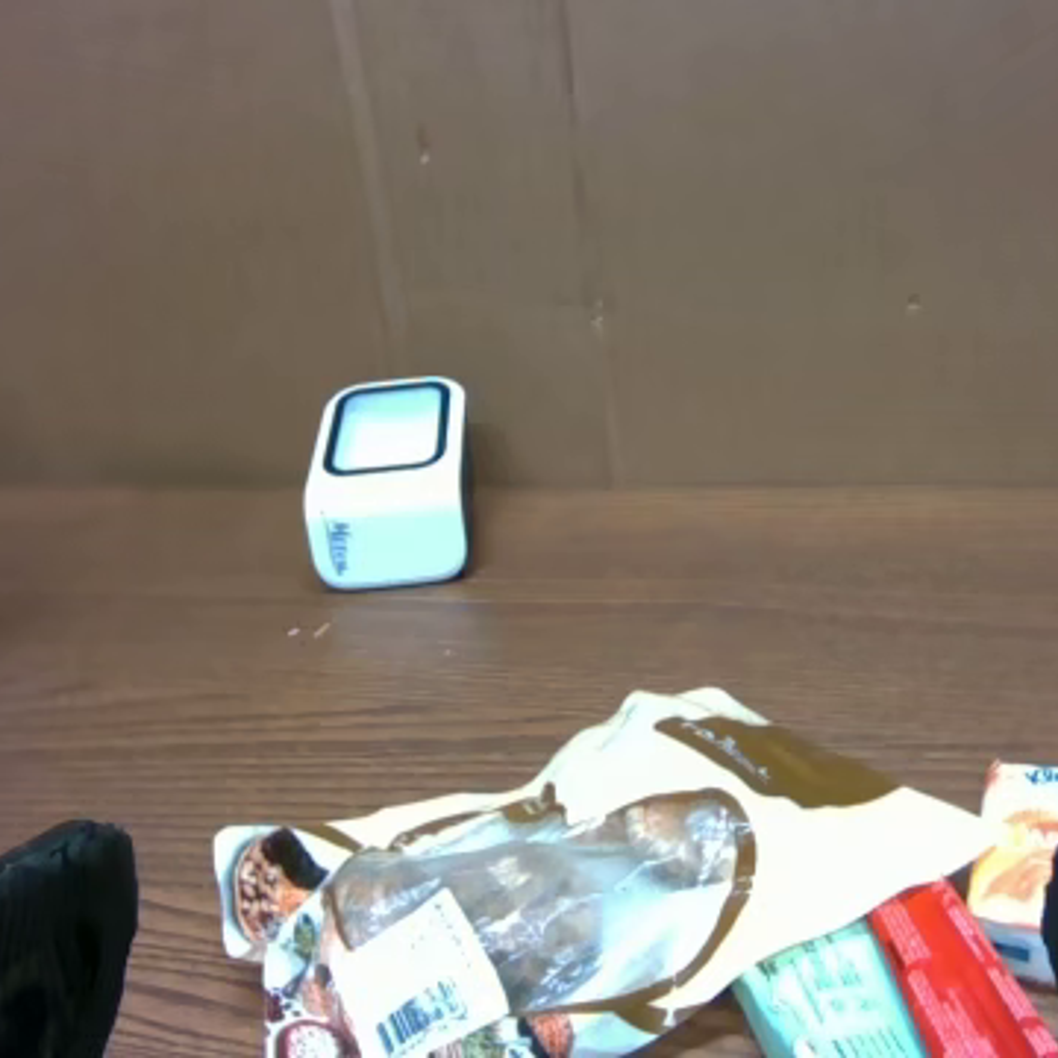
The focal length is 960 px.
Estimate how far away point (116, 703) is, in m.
0.47
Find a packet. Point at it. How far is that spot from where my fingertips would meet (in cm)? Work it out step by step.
Where the fingertips would meet: at (592, 875), depth ≈ 9.5 cm
Packet: at (515, 924), depth ≈ 27.7 cm
Ahead = object depth − fingertip depth = 27.7 − 9.5 = 18.2 cm
Right of the fingertips ≈ -2.3 cm
Down from the fingertips ≈ 8.1 cm
Straight-line distance = √(ahead² + right² + down²) = √(18.2² + (-2.3)² + 8.1²) = 20.1 cm
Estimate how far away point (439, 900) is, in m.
0.29
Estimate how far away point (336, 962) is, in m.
0.28
